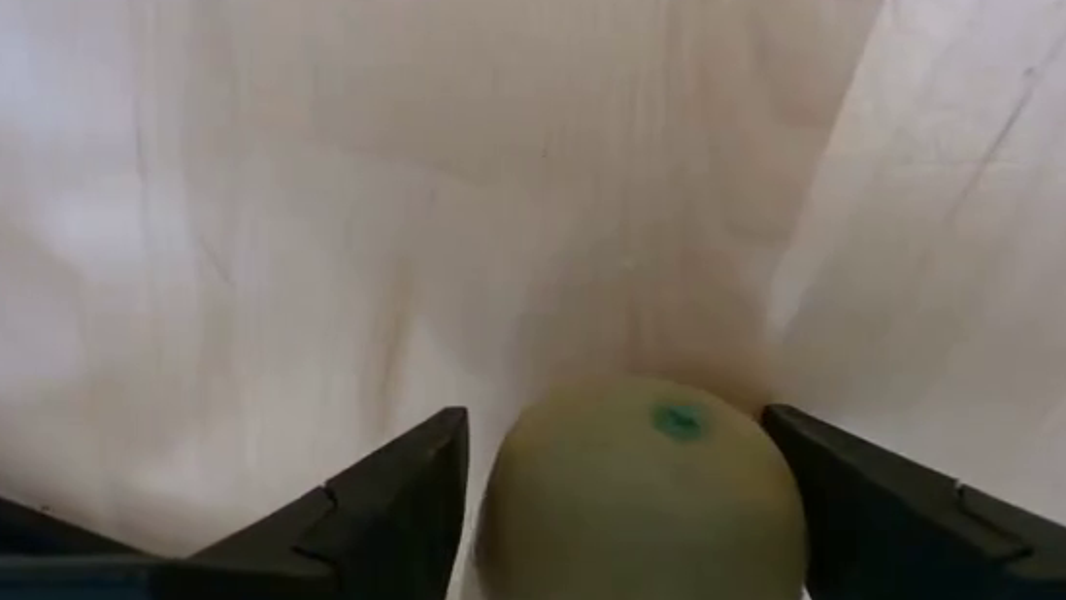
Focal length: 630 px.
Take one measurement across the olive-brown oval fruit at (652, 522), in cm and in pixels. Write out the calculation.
Real size ~ 4.6 cm
Opposite edges: (478, 522), (804, 522)
Size in pixels = 804 - 478 = 326 px
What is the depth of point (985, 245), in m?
0.090
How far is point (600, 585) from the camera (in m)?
0.078
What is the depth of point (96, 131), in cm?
12.1
